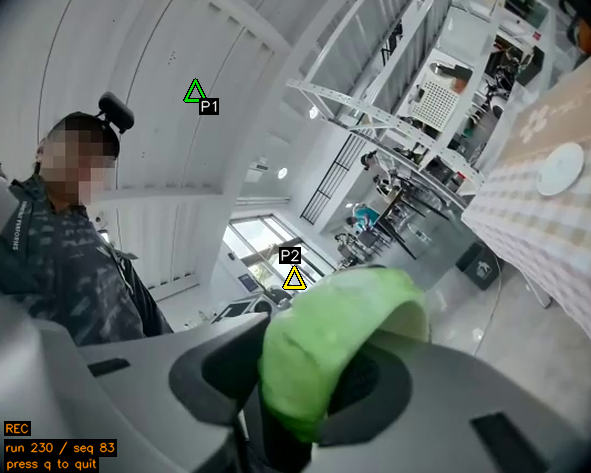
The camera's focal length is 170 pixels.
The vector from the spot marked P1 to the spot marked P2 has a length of 4.32 metres.
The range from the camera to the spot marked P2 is 4.50 metres.
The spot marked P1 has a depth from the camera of 1.06 metres.
